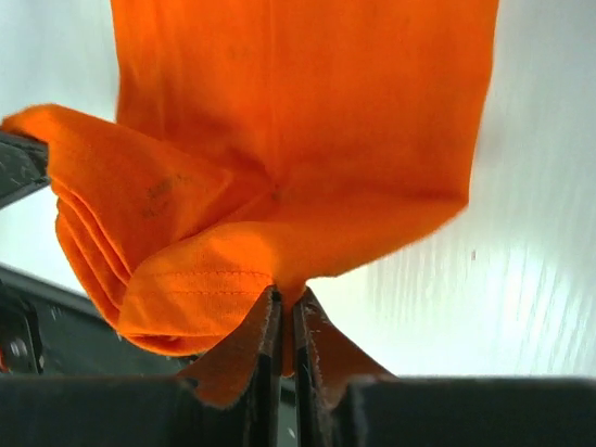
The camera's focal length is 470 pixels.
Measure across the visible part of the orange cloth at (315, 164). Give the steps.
Physical span ≈ 16.8 cm
Opposite edges: (50, 164), (470, 164)
Apparent span = 470 - 50 = 420 px
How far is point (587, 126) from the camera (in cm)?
17.2
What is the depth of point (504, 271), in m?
0.202
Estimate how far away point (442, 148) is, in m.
0.194
